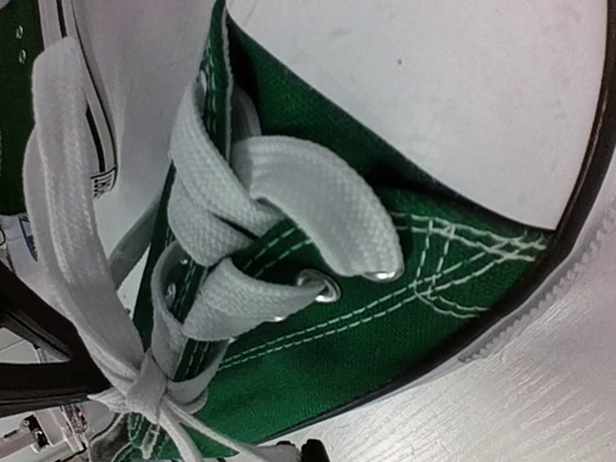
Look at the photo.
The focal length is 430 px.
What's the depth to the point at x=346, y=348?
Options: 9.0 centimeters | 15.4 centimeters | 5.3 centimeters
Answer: 9.0 centimeters
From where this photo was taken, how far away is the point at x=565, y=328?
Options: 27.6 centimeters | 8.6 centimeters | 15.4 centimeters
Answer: 8.6 centimeters
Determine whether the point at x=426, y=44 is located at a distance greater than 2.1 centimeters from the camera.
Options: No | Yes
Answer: Yes
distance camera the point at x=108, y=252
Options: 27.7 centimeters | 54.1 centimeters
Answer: 27.7 centimeters
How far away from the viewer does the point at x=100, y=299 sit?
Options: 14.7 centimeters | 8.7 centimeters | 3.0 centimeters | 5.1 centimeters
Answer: 8.7 centimeters
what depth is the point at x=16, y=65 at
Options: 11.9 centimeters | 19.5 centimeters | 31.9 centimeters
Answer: 19.5 centimeters
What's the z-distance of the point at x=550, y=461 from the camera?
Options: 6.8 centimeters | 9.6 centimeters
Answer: 9.6 centimeters
